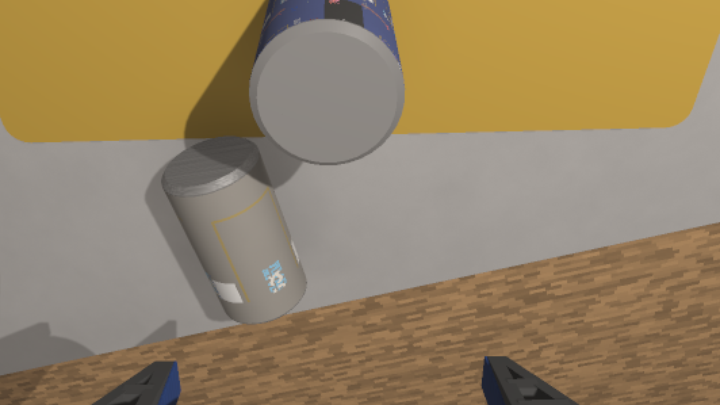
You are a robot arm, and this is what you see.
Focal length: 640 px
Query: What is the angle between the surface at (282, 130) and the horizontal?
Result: 0°
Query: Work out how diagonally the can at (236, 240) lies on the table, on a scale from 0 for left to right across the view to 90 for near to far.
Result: 77°
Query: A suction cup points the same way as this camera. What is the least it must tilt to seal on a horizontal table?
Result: 35°
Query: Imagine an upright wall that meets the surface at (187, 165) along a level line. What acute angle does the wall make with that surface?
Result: 0°
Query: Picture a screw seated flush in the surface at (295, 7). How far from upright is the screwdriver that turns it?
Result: 90°
